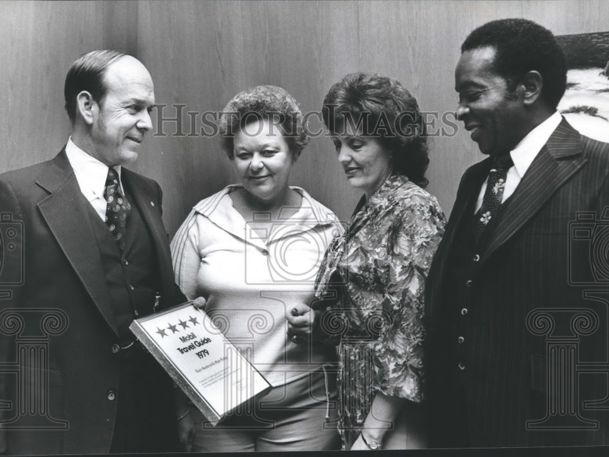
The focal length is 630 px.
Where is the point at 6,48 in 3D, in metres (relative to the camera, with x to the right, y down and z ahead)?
(-1.46, -0.88, 3.06)

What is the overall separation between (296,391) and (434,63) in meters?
1.72

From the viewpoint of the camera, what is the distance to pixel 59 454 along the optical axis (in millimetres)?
2952

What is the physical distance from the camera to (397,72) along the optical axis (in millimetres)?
3052

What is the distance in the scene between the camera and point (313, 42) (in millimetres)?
3100

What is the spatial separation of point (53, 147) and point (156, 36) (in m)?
0.73

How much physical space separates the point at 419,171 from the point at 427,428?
1.21 meters

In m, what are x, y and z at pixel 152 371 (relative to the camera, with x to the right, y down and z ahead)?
(-0.71, 0.67, 2.92)

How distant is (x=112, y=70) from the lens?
116 inches

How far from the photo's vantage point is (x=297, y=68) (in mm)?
3072

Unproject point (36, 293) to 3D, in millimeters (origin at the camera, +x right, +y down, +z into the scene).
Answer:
(-1258, 305, 2924)

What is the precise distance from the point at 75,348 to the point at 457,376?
176 centimetres

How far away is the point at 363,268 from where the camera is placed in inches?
111

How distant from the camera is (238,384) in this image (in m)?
2.94

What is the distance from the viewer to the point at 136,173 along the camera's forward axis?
3.02 meters

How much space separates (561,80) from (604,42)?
0.34 meters

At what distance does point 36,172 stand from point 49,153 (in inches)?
4.7

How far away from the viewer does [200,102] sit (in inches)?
120
